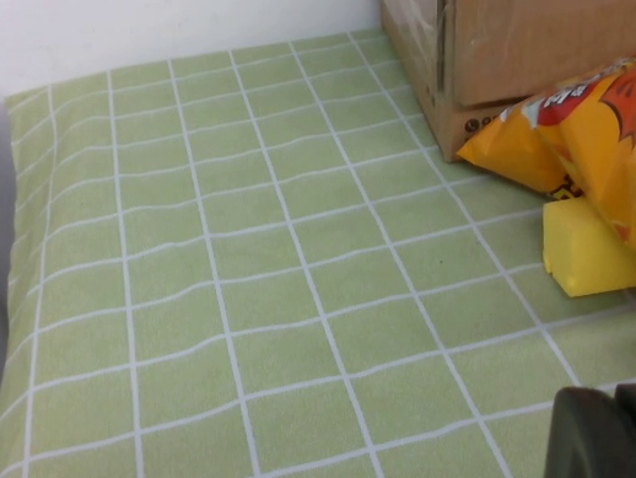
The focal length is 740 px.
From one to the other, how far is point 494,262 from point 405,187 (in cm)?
8.3

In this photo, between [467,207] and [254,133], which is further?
[254,133]

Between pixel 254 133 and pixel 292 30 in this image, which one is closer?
pixel 254 133

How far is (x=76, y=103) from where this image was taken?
585 millimetres

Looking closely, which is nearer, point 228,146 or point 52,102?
point 228,146

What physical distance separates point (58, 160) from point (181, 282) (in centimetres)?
18.0

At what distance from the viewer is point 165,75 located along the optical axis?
0.604 metres

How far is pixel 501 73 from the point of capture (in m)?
0.417

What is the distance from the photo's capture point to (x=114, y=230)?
1.476ft

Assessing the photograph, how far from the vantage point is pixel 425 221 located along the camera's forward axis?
16.85 inches

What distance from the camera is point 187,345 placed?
372 mm

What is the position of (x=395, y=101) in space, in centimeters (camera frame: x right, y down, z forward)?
(5.6, -9.9, 53.5)

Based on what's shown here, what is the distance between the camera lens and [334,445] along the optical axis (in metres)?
0.319

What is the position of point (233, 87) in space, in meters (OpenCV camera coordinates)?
(-0.065, -0.117, 0.577)

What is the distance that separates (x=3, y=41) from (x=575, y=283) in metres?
0.482

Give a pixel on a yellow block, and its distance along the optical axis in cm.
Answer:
[589,247], 35.1 cm

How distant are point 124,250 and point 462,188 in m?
0.204

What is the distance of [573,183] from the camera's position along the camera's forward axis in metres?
0.387
